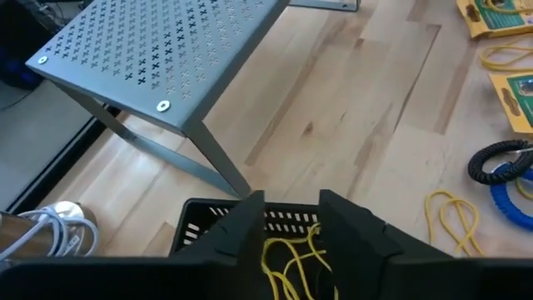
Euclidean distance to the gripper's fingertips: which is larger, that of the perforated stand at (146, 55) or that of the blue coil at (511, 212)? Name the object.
The blue coil
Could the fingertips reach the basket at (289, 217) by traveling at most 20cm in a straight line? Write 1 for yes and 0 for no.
1
